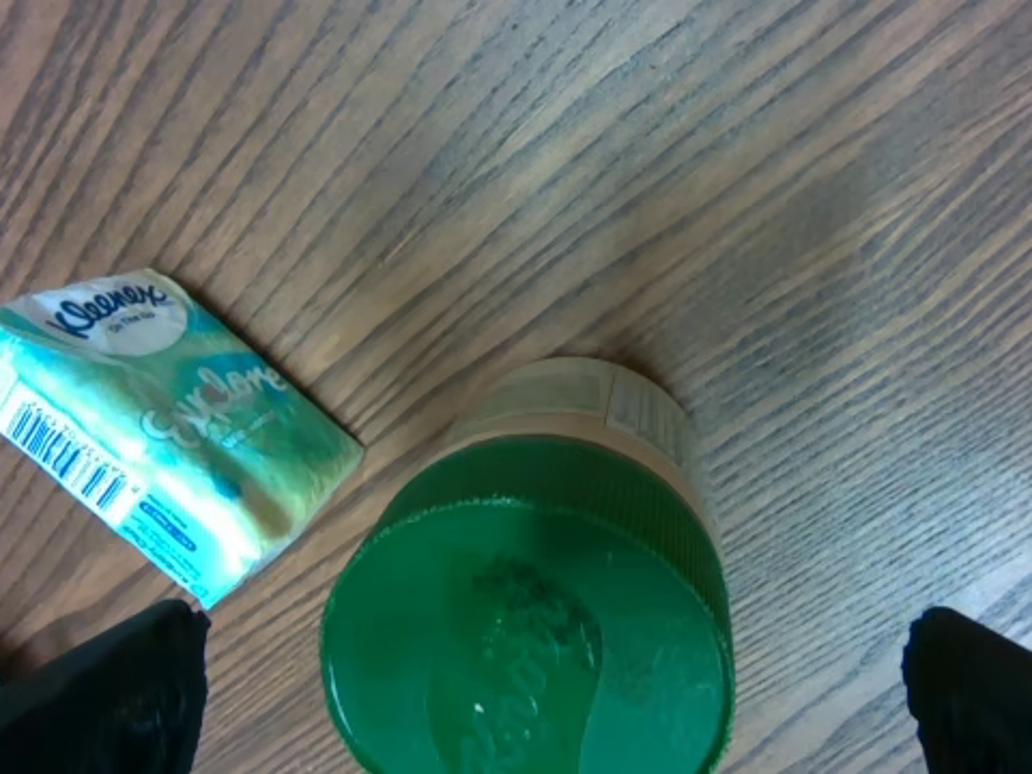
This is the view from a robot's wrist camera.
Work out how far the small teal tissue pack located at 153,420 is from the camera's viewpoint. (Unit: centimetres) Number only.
14.5
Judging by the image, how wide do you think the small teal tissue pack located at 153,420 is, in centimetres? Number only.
5.2
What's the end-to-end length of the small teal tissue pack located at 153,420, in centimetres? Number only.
7.6
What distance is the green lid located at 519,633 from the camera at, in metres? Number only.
0.101
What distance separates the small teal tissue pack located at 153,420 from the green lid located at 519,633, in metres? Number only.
0.096
